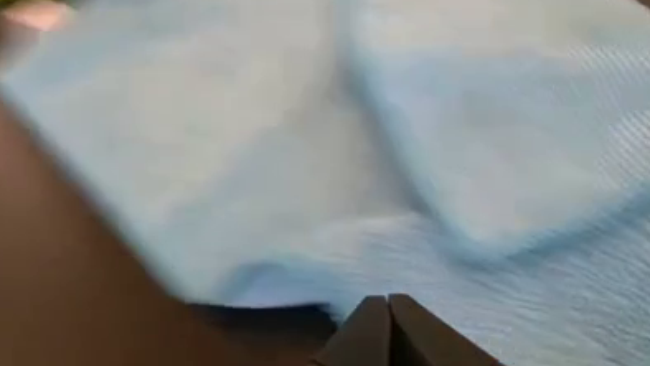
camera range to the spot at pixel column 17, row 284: 20.0 cm.
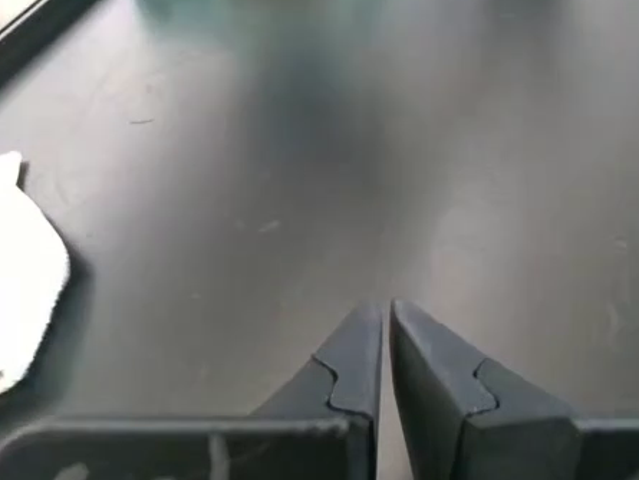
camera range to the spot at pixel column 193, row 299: 22.1 cm.
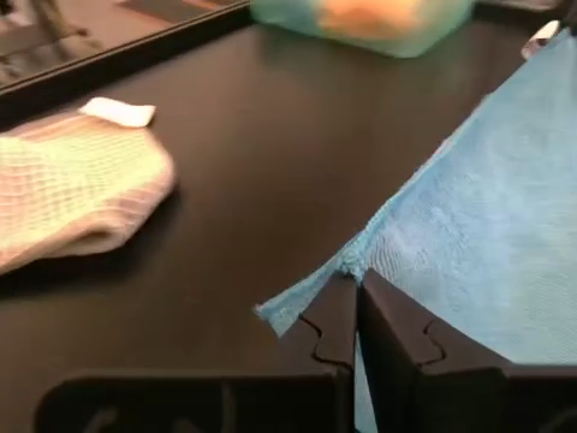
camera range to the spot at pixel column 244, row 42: 47.4 cm.
